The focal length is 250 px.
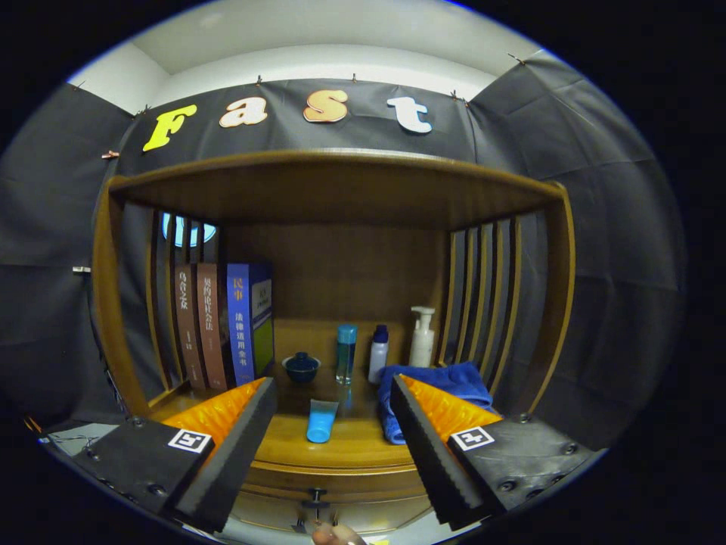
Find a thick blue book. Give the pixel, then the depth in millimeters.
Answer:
(249,322), 369 millimeters

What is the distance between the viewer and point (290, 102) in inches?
34.39

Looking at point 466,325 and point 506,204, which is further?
point 466,325

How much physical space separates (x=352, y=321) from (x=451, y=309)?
230 millimetres

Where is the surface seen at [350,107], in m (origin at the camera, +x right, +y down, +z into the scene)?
(-0.025, -0.888, 0.907)

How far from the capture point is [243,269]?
0.365 m

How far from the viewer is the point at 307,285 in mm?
546

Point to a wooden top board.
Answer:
(333,186)

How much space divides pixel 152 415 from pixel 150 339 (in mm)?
902

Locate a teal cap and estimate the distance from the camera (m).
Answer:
[348,332], 0.452 m

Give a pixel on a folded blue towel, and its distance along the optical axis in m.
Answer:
(448, 382), 0.348 m

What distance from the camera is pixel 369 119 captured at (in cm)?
91.1

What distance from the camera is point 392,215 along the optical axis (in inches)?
16.70

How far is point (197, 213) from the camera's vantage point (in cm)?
35.1

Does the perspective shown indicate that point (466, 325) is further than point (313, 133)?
No

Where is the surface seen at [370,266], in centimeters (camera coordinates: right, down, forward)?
(1.8, -1.5, 55.8)

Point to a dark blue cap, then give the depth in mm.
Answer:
[380, 333], 476 mm

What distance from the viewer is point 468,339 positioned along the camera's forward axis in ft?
1.446

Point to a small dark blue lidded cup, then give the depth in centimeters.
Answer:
(302, 368), 43.0 centimeters

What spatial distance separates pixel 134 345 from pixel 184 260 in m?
0.993

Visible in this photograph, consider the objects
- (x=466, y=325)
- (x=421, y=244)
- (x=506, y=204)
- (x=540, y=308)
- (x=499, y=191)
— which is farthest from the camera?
(x=540, y=308)

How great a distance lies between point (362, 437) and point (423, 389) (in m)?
0.260

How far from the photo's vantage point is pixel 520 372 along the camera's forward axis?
73.2 cm
